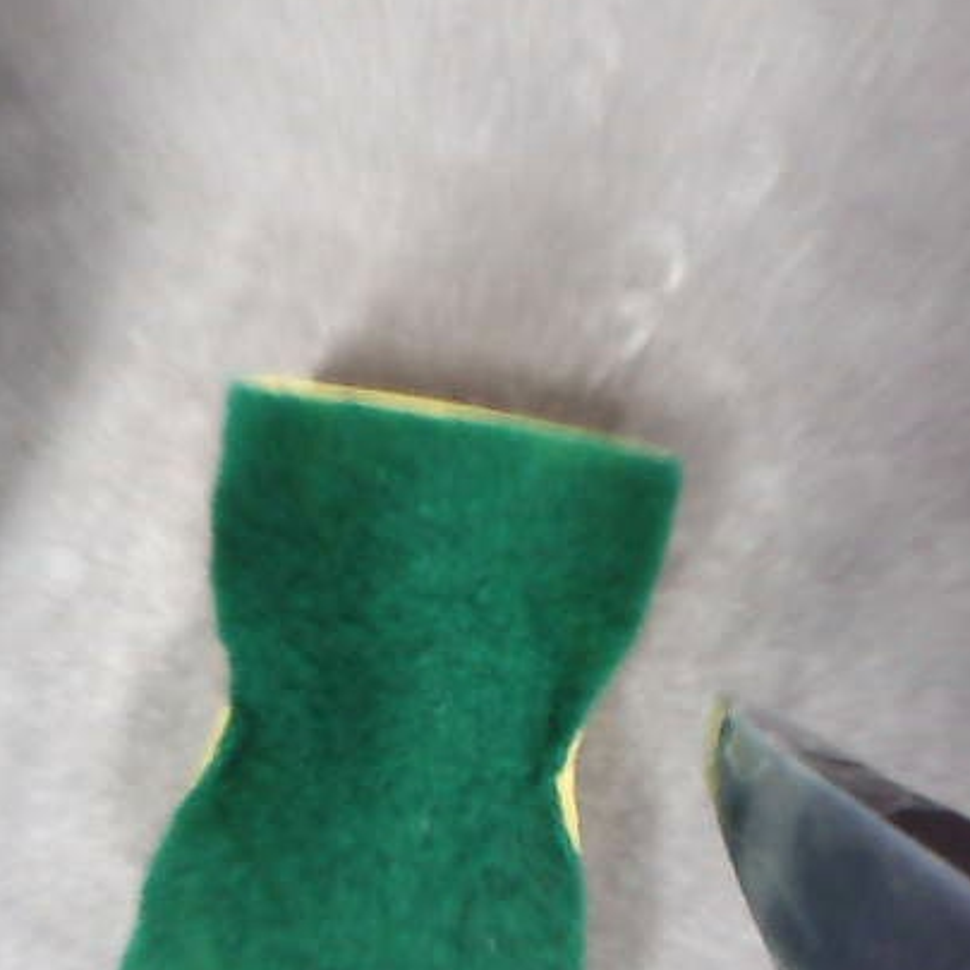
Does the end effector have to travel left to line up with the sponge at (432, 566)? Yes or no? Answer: no
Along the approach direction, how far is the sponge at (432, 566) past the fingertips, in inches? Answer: 0.9 in more.
